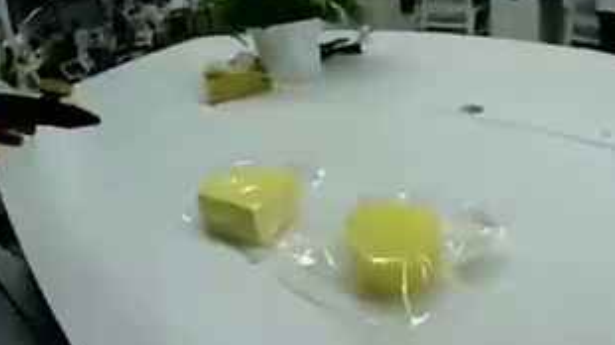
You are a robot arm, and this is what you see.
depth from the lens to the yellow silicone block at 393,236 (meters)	0.31
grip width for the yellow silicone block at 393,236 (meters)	0.07
